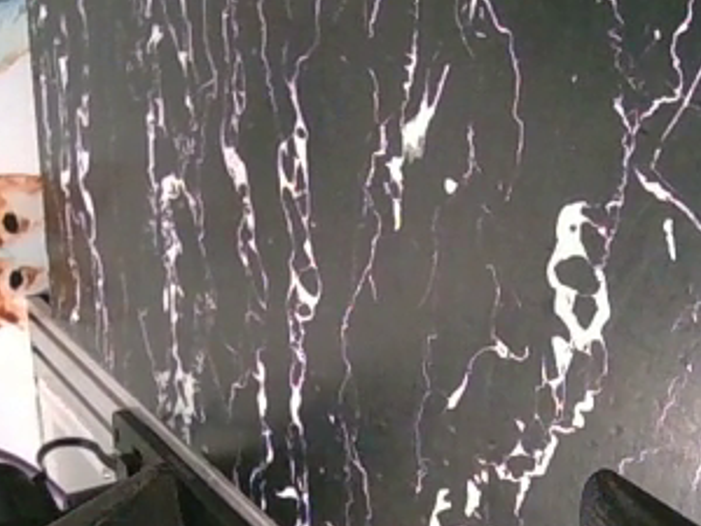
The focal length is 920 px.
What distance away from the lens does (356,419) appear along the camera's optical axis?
1.252ft

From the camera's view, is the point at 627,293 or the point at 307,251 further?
the point at 307,251

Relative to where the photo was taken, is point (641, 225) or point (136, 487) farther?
point (641, 225)

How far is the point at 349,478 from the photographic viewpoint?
39.3 centimetres

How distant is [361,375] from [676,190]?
172 mm

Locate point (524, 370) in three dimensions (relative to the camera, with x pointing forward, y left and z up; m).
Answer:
(0.293, -0.056, -0.035)

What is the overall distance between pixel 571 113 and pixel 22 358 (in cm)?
65.7

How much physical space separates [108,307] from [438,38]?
0.384m

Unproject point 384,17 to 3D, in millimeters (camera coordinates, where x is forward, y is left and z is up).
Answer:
(334, -12, 85)

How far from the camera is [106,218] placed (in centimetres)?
60.5

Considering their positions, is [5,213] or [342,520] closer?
[342,520]

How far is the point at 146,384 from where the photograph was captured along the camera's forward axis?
1.929ft

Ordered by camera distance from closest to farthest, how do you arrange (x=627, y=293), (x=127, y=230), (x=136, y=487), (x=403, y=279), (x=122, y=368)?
1. (x=136, y=487)
2. (x=627, y=293)
3. (x=403, y=279)
4. (x=127, y=230)
5. (x=122, y=368)

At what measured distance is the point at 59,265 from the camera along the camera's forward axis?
2.316 ft

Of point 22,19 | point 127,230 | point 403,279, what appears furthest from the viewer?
point 22,19

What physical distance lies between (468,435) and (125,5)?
0.336 m

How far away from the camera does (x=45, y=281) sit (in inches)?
31.14

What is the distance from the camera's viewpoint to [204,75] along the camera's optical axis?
46.0 cm

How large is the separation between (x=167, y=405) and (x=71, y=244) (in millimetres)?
175

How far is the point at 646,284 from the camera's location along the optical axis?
9.78 inches

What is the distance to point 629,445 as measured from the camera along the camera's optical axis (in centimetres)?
25.9

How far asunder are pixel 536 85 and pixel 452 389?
0.111 meters

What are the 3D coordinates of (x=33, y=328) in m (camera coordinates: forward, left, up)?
(0.792, 0.269, -0.057)
